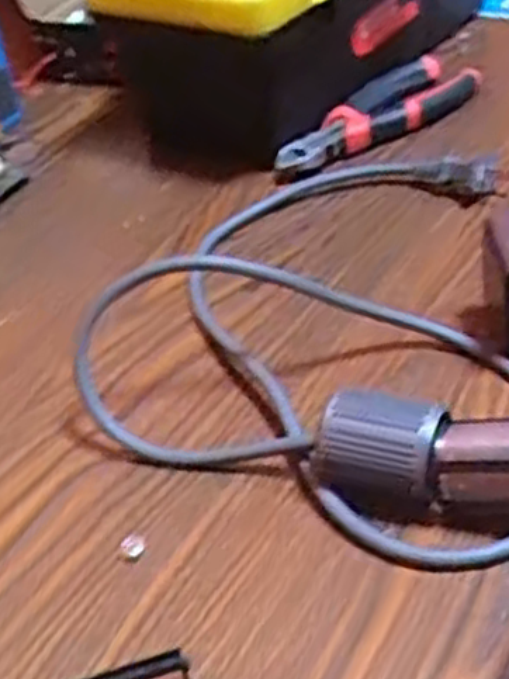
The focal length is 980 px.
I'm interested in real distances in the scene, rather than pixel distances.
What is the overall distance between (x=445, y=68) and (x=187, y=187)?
197 mm

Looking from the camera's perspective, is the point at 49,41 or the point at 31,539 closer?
the point at 31,539

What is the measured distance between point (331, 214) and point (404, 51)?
218 mm

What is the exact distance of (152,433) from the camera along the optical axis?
441mm

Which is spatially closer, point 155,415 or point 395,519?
point 395,519

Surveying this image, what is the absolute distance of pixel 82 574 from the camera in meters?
0.380

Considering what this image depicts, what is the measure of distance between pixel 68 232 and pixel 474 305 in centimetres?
24.5

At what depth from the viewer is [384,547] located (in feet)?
1.182

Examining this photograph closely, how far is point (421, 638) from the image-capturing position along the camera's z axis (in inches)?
13.18

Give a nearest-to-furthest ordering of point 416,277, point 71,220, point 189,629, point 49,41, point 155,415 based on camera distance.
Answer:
point 189,629
point 155,415
point 416,277
point 71,220
point 49,41

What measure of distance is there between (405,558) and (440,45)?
0.453 meters

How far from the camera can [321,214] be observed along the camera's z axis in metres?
0.546

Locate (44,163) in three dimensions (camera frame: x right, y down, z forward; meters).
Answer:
(-0.133, -0.111, 0.643)

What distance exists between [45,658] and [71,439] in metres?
0.112

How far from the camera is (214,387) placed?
1.483 ft

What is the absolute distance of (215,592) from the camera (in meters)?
0.363

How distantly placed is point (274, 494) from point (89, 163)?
0.316m

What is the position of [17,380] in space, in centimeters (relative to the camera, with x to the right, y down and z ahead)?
(-11.2, 2.0, 47.6)

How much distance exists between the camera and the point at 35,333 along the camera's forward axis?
510mm

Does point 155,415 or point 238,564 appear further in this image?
point 155,415

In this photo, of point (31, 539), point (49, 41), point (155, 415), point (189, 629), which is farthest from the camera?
point (49, 41)

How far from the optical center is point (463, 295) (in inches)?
18.81

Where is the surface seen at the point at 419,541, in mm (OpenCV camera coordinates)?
(62, 76, 364)
